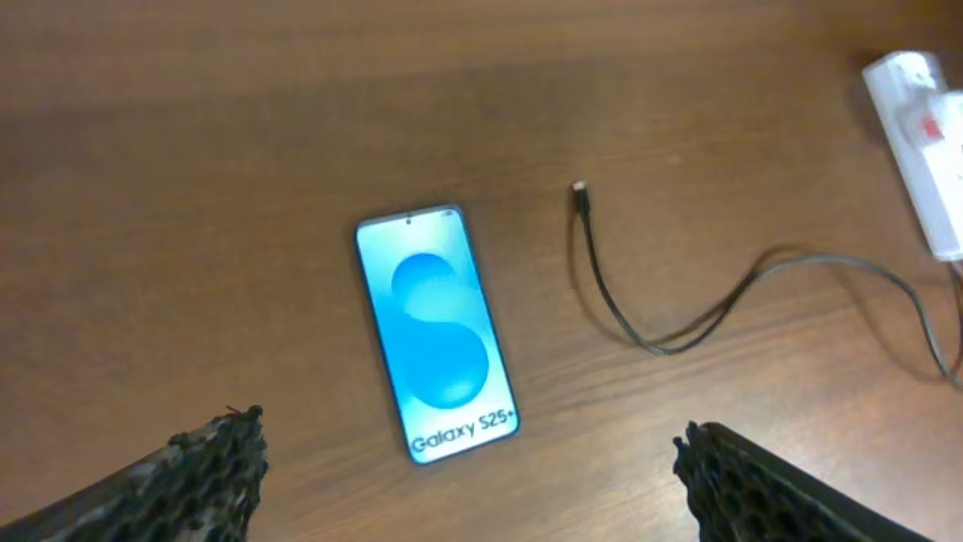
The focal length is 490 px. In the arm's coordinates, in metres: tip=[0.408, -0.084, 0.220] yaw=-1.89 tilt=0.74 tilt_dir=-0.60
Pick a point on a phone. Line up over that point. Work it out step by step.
Phone: at (429, 306)
Where the gripper would land: (390, 410)
Offset right in the picture ~ 0.021 m
Offset up in the picture ~ 0.066 m
Picture right, in the arm's axes = (cos(yaw), sin(yaw)) = (cos(-1.89), sin(-1.89)) = (-0.314, -0.949)
Picture up, in the arm's axes = (-sin(yaw), cos(yaw)) = (0.949, -0.314)
Move = offset right * picture right + offset up * picture up = 0.021 * (-0.314, -0.949) + 0.066 * (0.949, -0.314) = (0.056, -0.041) m
Target = tip + move = (0.408, -0.084) + (0.056, -0.041) = (0.464, -0.125) m
Distance to move = sqrt(0.056**2 + (-0.041)**2) = 0.069 m
Already lined up (within 0.02 m)? 0.069 >= 0.02, so no
